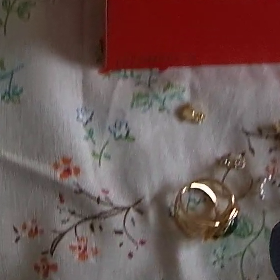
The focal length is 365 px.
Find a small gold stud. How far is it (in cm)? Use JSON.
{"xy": [191, 114], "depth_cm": 17.6}
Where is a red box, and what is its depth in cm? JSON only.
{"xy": [236, 29], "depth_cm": 15.7}
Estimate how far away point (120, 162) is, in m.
0.163
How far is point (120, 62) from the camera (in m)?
0.175
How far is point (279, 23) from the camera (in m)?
0.154
